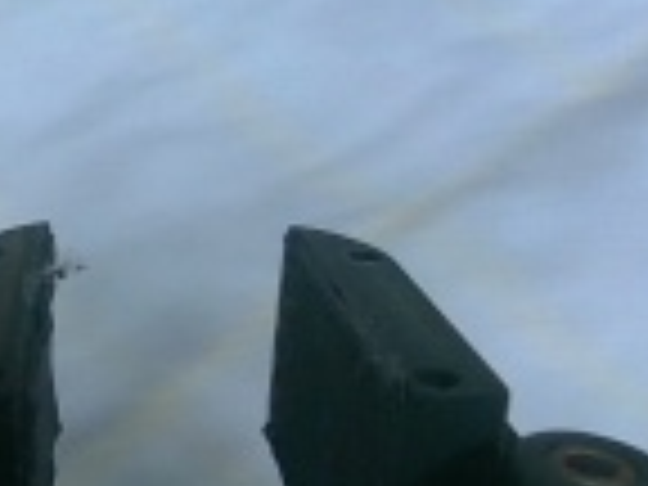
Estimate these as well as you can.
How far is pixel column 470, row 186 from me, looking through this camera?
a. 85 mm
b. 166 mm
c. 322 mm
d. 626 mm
b.
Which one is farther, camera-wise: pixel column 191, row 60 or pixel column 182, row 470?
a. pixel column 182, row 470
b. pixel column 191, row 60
b.
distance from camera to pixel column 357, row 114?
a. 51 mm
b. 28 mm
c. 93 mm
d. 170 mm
d.
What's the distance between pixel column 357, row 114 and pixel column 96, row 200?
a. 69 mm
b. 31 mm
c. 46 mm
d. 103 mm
c.
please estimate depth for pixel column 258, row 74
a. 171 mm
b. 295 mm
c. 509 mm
a.
